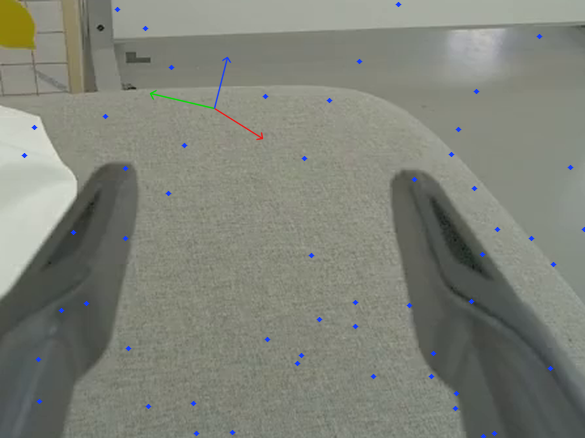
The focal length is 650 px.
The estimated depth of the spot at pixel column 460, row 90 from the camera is 1267mm.
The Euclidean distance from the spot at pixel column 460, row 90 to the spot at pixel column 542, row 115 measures 155mm.
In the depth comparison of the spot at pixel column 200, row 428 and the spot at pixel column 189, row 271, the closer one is the spot at pixel column 200, row 428.
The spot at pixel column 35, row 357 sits 72mm from the camera.
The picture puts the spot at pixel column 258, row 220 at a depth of 368mm.
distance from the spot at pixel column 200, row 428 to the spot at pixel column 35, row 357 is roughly 209mm
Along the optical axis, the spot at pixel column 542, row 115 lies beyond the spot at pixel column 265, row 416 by 951mm.
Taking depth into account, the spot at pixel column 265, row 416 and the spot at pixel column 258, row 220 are 120mm apart.
